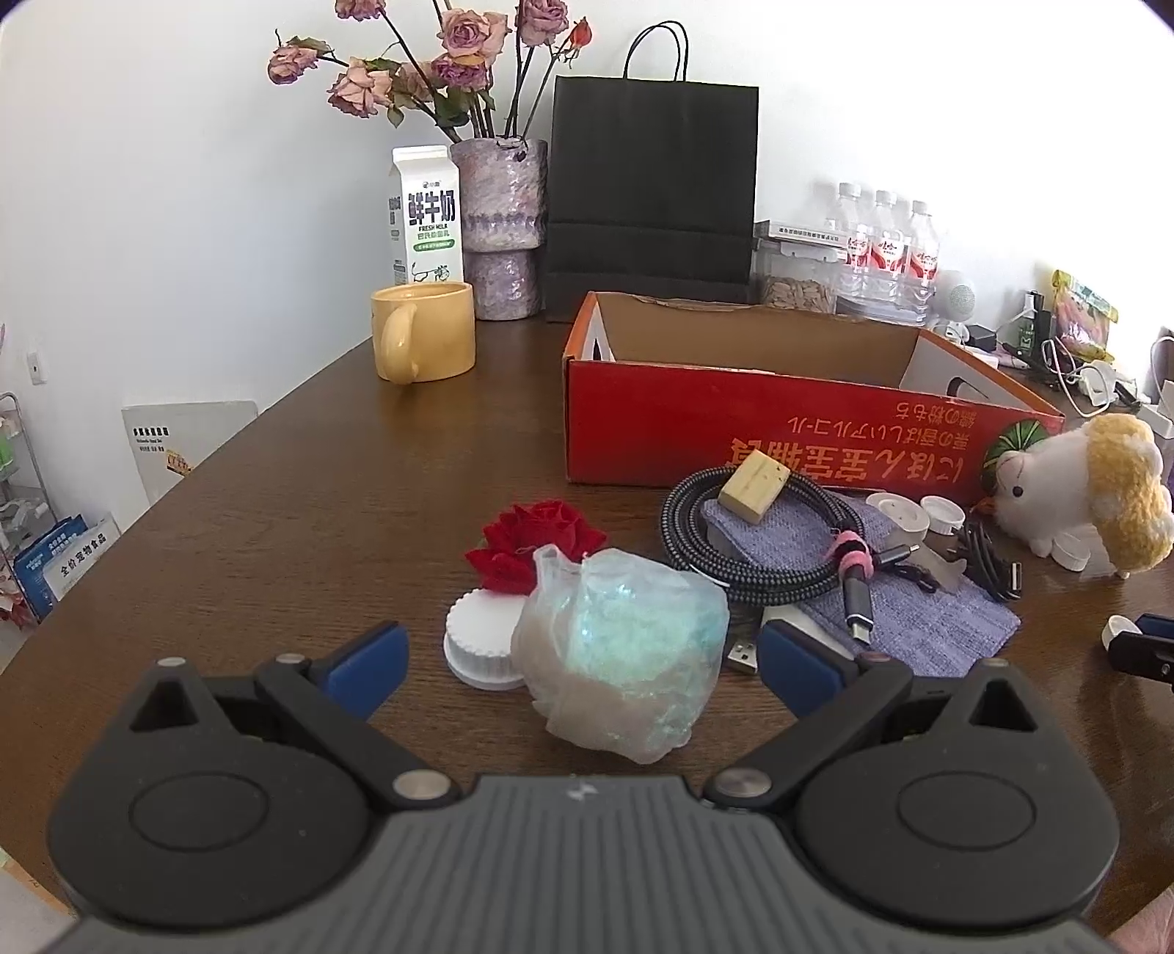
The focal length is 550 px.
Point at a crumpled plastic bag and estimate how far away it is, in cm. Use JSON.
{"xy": [624, 661], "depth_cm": 13.1}
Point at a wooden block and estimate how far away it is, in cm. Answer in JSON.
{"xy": [753, 485], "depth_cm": 24.0}
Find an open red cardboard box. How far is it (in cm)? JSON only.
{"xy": [771, 419], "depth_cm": 27.2}
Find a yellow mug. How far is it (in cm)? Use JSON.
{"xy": [423, 342], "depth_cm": 44.1}
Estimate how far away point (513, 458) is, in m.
0.334
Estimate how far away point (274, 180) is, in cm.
67.5
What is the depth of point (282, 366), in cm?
83.4
